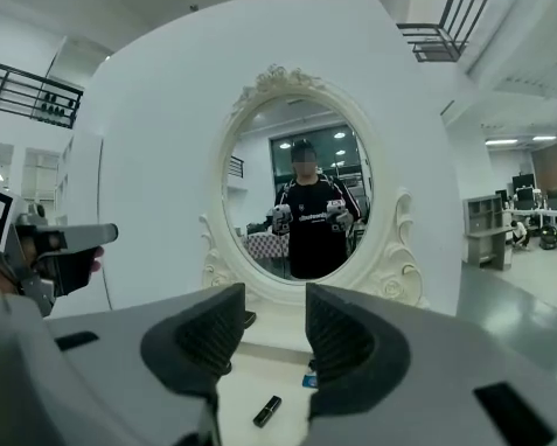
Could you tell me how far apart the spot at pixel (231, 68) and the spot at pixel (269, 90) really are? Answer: 21.7 centimetres
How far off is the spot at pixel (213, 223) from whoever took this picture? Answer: I'd estimate 55.2 centimetres.
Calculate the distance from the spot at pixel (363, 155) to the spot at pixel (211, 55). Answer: ~72.7 centimetres
